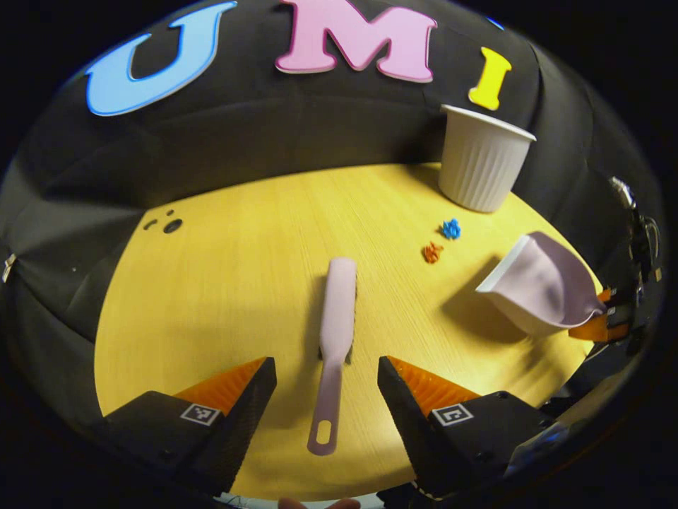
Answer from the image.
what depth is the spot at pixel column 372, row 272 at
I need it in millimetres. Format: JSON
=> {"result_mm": 352}
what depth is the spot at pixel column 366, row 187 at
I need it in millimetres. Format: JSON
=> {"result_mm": 527}
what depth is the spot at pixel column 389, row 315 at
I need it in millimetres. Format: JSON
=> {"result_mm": 298}
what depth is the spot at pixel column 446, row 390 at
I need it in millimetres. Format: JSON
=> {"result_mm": 87}
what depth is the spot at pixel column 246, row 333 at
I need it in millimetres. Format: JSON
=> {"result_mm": 271}
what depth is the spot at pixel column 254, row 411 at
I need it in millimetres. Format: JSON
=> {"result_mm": 84}
